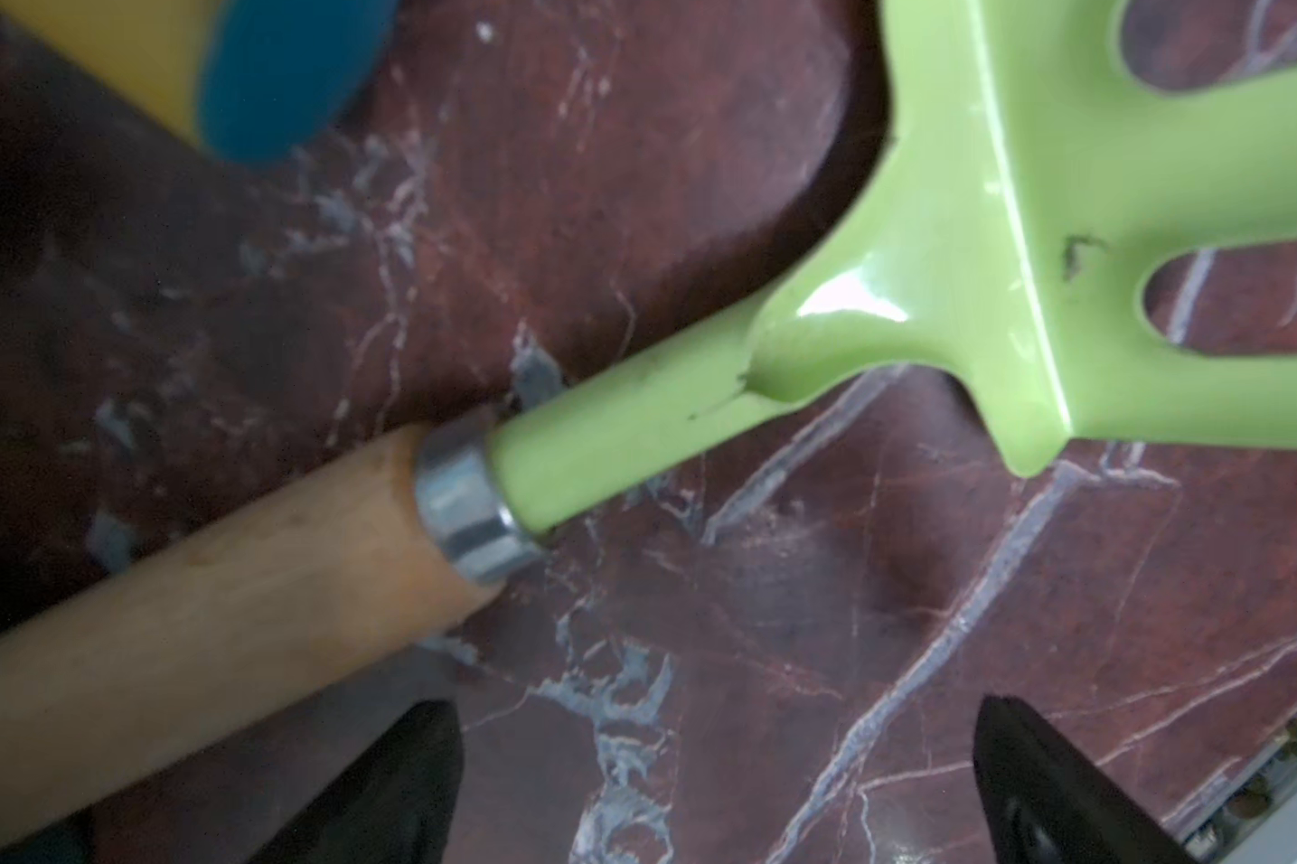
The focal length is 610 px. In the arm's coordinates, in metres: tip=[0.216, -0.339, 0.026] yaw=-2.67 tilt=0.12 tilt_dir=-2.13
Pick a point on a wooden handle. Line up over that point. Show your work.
Wooden handle: pixel (178, 622)
Going straight down, the gripper lands at: (710, 661)
Offset right in the picture ~ -0.064 m
Offset up in the picture ~ 0.033 m
Picture right, in the arm's axes = (cos(yaw), sin(yaw)) = (cos(-2.67), sin(-2.67)) = (-0.891, -0.454)
Picture up, in the arm's axes = (-sin(yaw), cos(yaw)) = (0.454, -0.891)
Move = offset right * picture right + offset up * picture up = -0.064 * (-0.891, -0.454) + 0.033 * (0.454, -0.891) = (0.072, 0.000) m
Goal = tip + move = (0.216, -0.339) + (0.072, 0.000) = (0.288, -0.339) m
Distance to move = sqrt(0.072**2 + 0.000**2) = 0.072 m
Lined up before moving (within 0.02 m)? 0.072 >= 0.02, so no
